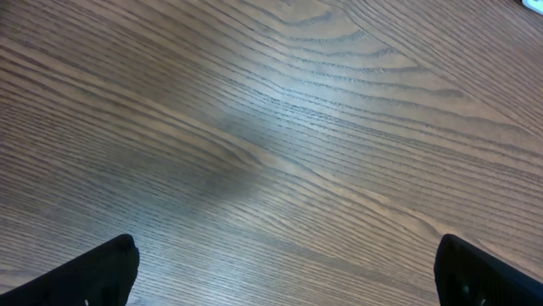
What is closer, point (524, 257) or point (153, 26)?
point (153, 26)

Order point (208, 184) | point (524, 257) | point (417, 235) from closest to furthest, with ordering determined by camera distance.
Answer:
point (208, 184) < point (417, 235) < point (524, 257)

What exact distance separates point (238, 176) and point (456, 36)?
228 millimetres

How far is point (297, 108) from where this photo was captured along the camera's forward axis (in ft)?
0.75

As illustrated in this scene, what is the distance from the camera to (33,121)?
0.643 ft

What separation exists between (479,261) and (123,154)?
22.1 centimetres

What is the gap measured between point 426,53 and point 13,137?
0.33 meters

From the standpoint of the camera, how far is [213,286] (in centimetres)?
24.7

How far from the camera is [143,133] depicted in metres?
0.21

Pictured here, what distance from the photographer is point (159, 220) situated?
0.23 meters

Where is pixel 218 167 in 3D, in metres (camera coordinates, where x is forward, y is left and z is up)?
(0.227, 0.044, -0.011)

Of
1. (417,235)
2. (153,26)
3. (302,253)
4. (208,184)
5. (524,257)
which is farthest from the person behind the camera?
(524,257)

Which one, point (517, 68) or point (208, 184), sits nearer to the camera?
point (208, 184)

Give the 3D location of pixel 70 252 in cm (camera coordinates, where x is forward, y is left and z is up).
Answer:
(21.9, 16.2, -7.9)

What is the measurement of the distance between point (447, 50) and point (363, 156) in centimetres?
12.0

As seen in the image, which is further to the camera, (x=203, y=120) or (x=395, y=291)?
(x=395, y=291)

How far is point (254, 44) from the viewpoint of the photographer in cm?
21.3

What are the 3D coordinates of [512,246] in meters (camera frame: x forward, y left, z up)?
(0.304, -0.267, -0.102)

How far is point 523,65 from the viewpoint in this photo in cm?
26.1

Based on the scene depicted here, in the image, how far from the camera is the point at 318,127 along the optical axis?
23.5 cm

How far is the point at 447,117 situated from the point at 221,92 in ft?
0.68

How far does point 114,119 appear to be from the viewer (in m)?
0.20

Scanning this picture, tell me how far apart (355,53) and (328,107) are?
0.05 metres
